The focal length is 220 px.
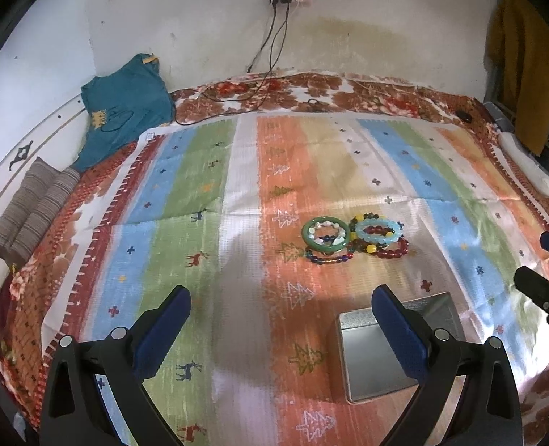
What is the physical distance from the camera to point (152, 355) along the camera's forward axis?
66mm

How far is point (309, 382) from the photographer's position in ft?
0.632

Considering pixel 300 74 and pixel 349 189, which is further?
pixel 300 74

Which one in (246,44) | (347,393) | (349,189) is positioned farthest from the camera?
(246,44)

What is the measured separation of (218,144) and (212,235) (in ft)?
0.953

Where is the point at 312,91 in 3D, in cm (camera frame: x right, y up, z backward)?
(14.3, 50.5, -73.9)

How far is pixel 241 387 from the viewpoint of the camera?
187 mm

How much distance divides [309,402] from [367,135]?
2.004 ft

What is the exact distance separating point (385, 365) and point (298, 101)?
30.90 inches

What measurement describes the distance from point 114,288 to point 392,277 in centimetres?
41.9

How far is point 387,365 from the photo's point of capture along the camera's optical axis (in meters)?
0.194

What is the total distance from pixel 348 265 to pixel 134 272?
327 millimetres

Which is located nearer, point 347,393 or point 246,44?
point 347,393

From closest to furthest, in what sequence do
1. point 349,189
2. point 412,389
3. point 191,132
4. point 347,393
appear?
point 347,393 < point 412,389 < point 349,189 < point 191,132

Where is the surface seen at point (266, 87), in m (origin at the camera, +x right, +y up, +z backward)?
(-0.037, 0.549, -0.781)

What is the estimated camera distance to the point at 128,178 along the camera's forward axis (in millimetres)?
479

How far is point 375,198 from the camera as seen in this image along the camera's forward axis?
37.4cm

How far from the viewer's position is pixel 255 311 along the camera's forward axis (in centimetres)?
25.2

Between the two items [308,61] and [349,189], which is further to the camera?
[308,61]

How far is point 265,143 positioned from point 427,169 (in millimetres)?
406

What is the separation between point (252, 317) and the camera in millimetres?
247

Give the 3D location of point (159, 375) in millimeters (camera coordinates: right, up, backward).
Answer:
(-138, -180, -192)

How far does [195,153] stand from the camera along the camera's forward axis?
51.1 centimetres
